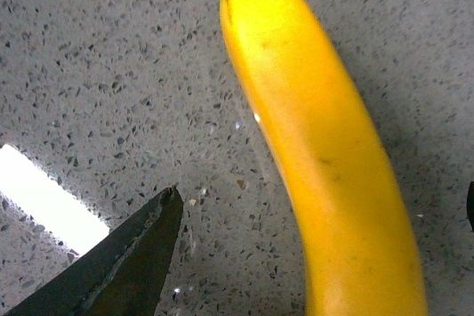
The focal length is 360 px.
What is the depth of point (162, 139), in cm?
12.7
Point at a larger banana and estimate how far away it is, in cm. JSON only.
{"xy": [365, 276], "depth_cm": 9.5}
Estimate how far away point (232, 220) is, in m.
0.13
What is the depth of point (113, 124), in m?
0.12
